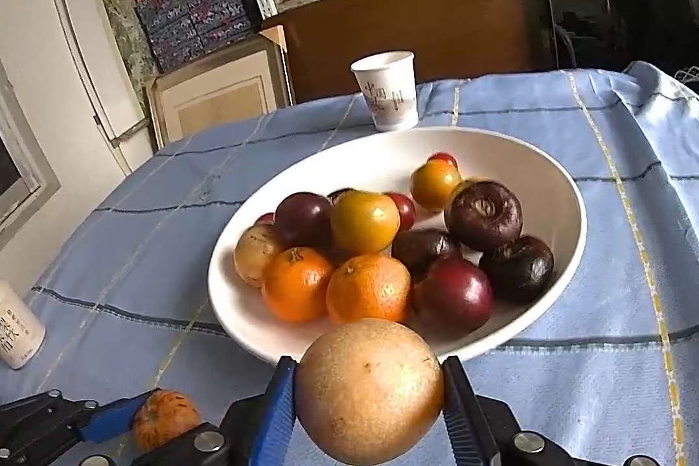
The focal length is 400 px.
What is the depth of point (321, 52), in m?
1.20
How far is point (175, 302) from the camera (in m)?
0.31
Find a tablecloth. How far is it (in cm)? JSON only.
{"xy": [661, 375], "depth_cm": 16.3}
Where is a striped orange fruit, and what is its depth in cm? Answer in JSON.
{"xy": [168, 417], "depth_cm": 17.8}
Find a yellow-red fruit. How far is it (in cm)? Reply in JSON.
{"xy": [364, 221], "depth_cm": 21.7}
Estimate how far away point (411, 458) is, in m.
0.17
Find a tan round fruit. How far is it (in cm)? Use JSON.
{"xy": [369, 391], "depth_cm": 10.3}
